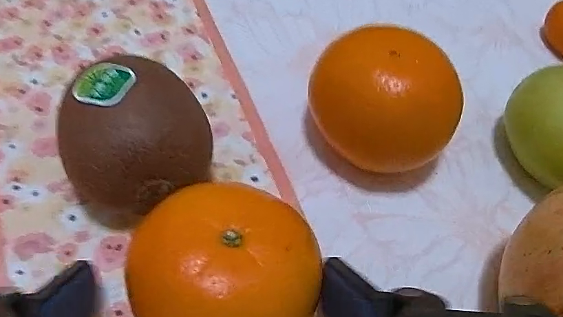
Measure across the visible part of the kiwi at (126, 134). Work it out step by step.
True span: about 5.1 cm
Edge pixels: (65, 171), (195, 95)
Span in the image = sqrt((195 - 65)^2 + (171 - 95)^2) = 151 px
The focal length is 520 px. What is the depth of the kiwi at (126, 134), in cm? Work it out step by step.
Distance = focal length * true span / span in the image = 520 * 5.1 / 151 = 17.6 cm
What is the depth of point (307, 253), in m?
0.14
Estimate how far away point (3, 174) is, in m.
0.19
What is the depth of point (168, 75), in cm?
17.9
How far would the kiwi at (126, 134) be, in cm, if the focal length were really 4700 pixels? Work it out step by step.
Distance = focal length * true span / span in the image = 4700 * 5.1 / 151 = 158.7 cm
